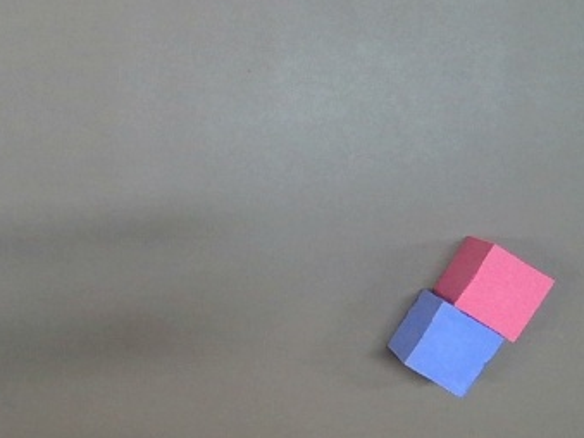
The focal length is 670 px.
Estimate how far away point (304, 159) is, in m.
0.583
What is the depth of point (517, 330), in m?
0.540
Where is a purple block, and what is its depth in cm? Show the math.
Location: (447, 342)
Edge pixels: (403, 320), (483, 370)
Apparent size = √((483 − 403)² + (370 − 320)²) = 94 px
Physical size ≈ 7.5 cm
Depth = focal length × physical size ÷ apparent size = 670 × 7.5 ÷ 94 = 53.5 cm
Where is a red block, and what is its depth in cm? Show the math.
Location: (502, 287)
Edge pixels: (450, 259), (534, 312)
Apparent size = √((534 − 450)² + (312 − 259)²) = 99 px
Physical size ≈ 8.1 cm
Depth = focal length × physical size ÷ apparent size = 670 × 8.1 ÷ 99 = 54.8 cm
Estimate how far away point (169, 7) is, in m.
0.570
